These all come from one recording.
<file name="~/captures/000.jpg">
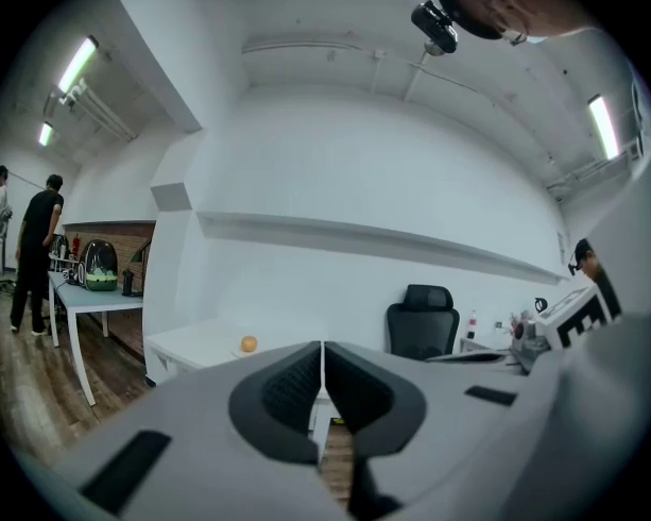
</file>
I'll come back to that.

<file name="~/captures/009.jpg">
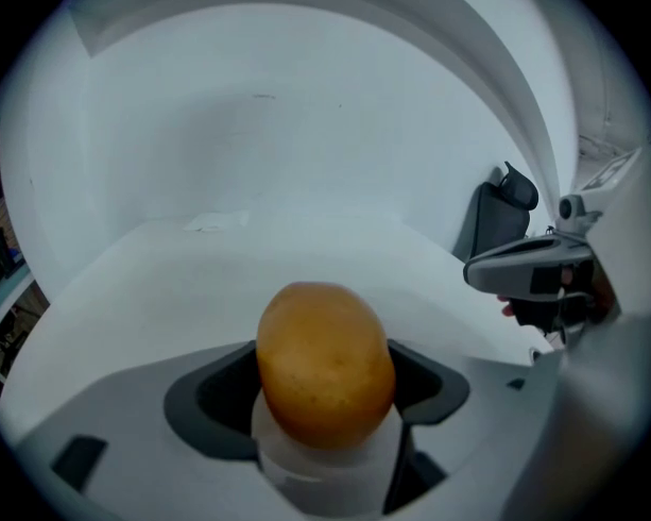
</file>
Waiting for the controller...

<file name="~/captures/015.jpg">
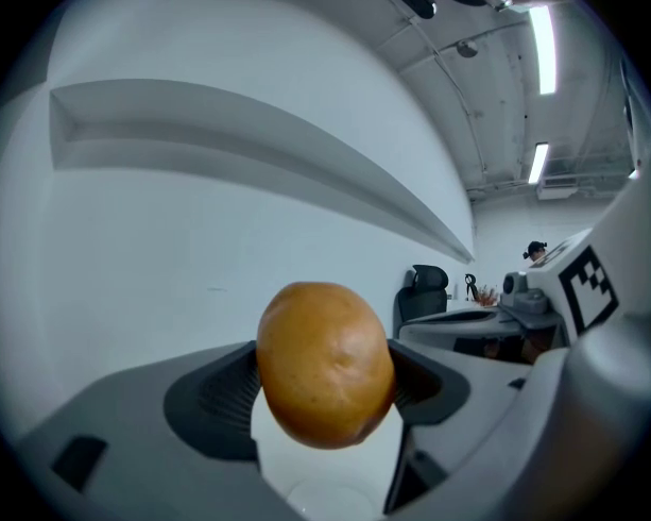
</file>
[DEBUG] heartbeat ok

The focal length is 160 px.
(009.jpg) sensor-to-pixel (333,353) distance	6.2 centimeters
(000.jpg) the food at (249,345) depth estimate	59.5 centimeters
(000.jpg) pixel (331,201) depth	96.9 centimeters
